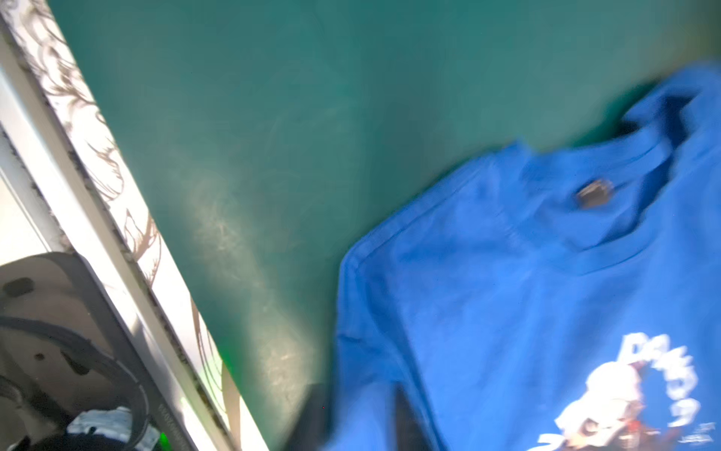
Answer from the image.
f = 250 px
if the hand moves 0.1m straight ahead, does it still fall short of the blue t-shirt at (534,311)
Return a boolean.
false
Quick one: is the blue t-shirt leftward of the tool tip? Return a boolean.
false
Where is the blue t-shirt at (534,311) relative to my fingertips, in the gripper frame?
0.116m to the right, then 0.028m down, then 0.061m forward
